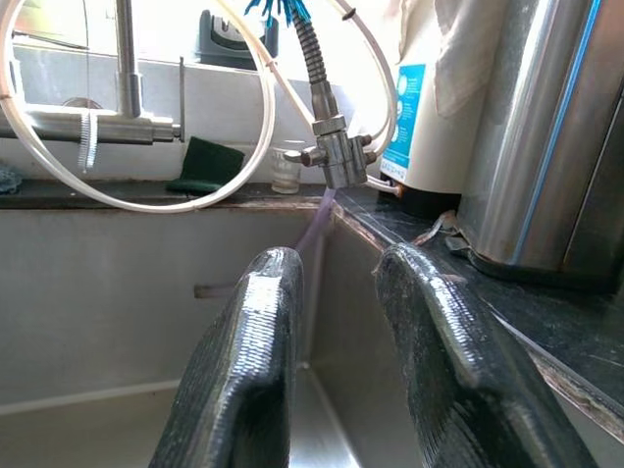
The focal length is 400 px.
[INFO] dist the point at 598,73 to the white jug at 423,117: 0.16 meters
[INFO] the point at 527,53 or the white jug at 423,117 farther away: The white jug at 423,117
[INFO] nearest pick (the point at 263,60, the point at 598,73): The point at 598,73
[INFO] est. distance the point at 84,338 to the point at 263,60: 0.33 meters
[INFO] the point at 234,168 depth (from camera): 0.44 meters
[INFO] distance from camera to the point at 200,274: 0.43 meters
[INFO] Euclidean distance the point at 200,274 to the point at 527,53: 0.35 meters
